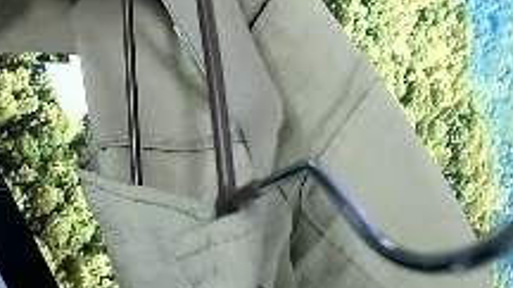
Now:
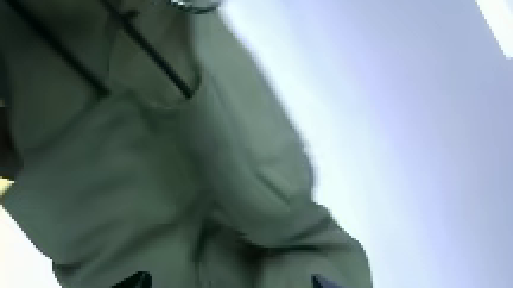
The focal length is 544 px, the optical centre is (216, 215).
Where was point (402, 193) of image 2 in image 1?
out of view
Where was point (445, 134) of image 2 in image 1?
out of view
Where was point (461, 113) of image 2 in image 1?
out of view
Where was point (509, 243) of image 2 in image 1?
out of view
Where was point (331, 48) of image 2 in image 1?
out of view
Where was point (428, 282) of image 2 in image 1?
out of view
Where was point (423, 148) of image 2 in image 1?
out of view
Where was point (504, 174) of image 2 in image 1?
out of view
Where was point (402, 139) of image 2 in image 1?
out of view
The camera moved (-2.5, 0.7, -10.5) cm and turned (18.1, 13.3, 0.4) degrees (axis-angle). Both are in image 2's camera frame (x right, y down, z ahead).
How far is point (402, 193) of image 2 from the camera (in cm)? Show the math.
Same point in image 1: out of view, so can't triangulate
Depth ≈ 54.9 cm
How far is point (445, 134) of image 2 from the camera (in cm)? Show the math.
Same point in image 1: out of view, so can't triangulate
Depth ≈ 56.3 cm
